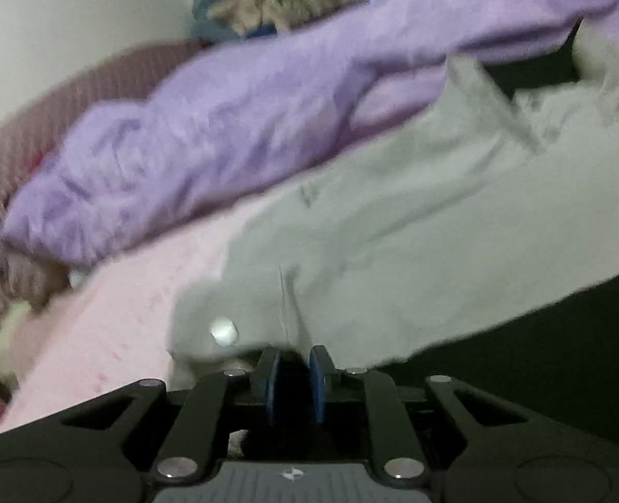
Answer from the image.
Question: Estimate depth: the spot at (605, 201). (in centimeters) Reply in plain English.
Answer: 14.8 centimetres, roughly.

Question: So how far is the spot at (366, 97) from the spot at (443, 139)? (in centimeters) Reply in plain English.
Answer: 14.6 centimetres or so.

Question: In terms of depth, which comes first from the camera: the spot at (0, 94) or the spot at (578, 418)? Reply in plain English.
Answer: The spot at (578, 418).

Question: how far the spot at (243, 22) from the spot at (344, 62)
(in centimeters) Reply in plain English.
Answer: Looks like 207.4 centimetres.

